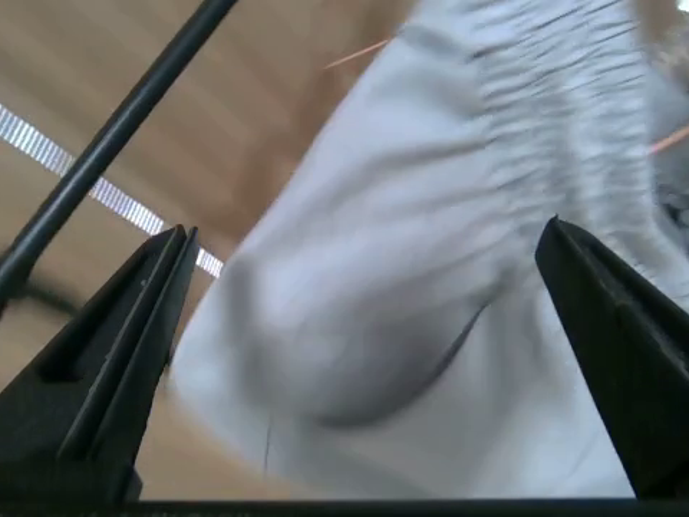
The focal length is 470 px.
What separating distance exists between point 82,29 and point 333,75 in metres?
0.346

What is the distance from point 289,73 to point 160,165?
0.231 metres

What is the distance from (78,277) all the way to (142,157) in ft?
0.560

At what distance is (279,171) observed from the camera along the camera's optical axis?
27.43 inches

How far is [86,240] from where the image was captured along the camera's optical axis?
555 mm

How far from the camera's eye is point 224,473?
748 millimetres

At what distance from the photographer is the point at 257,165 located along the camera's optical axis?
671 mm

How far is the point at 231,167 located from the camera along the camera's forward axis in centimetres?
64.9

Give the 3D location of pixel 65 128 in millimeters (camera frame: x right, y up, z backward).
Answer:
(-323, 150, -524)

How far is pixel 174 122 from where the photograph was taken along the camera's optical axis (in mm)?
591

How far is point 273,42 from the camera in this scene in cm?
65.0

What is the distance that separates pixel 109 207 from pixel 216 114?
185 mm

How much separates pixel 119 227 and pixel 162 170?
92 millimetres

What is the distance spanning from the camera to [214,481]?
0.741 meters

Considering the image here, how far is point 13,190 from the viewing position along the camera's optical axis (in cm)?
50.1

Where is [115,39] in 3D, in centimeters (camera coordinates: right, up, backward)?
(-26.7, 25.5, -53.0)

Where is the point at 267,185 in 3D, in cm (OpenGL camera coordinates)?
(-11.5, 10.8, -68.8)

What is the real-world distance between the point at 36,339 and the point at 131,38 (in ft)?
1.255
